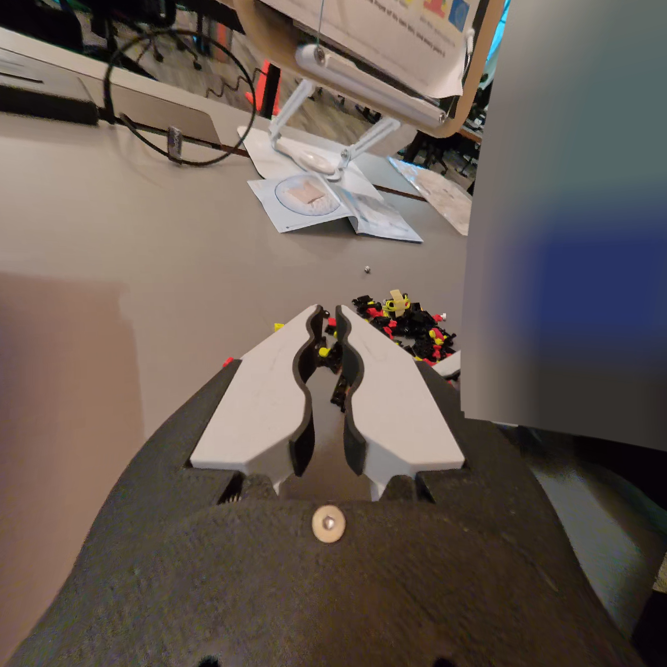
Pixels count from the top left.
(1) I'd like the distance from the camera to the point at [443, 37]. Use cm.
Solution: 33.0cm
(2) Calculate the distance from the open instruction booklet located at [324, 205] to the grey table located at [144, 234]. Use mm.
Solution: 201mm
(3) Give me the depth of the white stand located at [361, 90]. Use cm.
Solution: 30.5cm
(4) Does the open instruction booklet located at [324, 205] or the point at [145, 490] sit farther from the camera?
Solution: The open instruction booklet located at [324, 205]
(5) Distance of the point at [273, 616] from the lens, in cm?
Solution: 4.0cm
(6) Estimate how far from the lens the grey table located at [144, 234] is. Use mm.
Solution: 234mm
